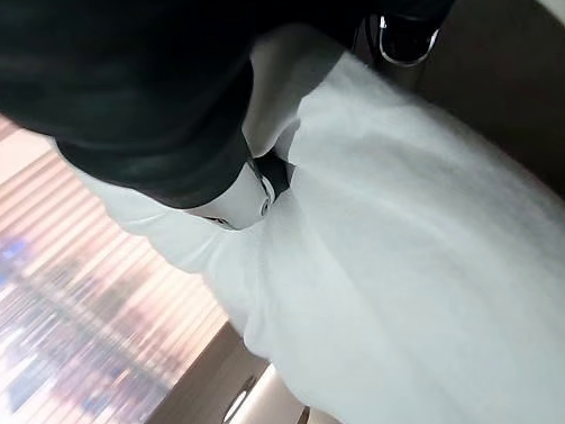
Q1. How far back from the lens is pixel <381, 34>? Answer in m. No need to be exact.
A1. 0.15 m.

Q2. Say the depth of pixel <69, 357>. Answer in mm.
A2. 1176 mm.

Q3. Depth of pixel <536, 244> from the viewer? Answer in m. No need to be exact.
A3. 0.09 m.

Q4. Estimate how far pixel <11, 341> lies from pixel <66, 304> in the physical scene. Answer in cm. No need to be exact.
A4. 18 cm.

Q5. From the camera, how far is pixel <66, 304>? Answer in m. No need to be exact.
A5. 1.21 m.

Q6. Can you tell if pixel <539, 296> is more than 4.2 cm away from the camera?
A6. Yes.

